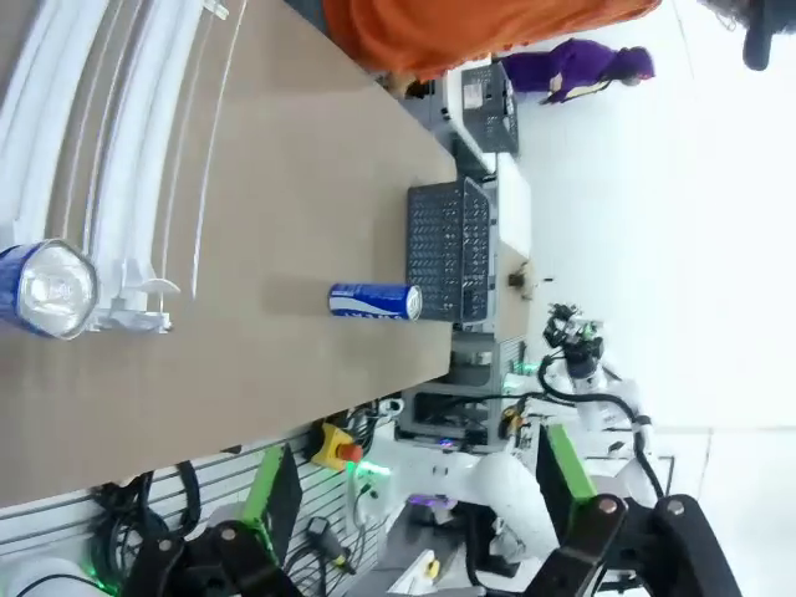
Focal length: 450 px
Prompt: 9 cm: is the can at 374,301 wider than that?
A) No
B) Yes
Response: A

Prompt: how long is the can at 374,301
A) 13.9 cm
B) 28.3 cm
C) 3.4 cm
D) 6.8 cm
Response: A

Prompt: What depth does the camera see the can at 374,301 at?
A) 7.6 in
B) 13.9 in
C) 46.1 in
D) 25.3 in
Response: D

